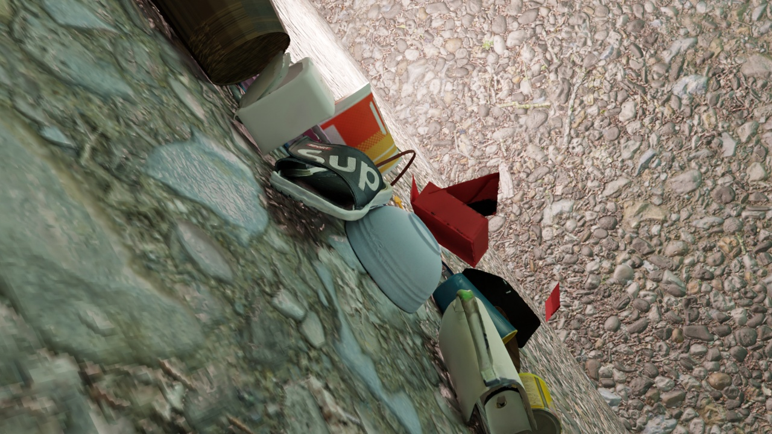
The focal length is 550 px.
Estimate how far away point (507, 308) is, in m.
0.970
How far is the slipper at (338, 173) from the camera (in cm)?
62.3
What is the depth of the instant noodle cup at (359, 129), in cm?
82.2
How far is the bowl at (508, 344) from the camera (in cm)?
91.3
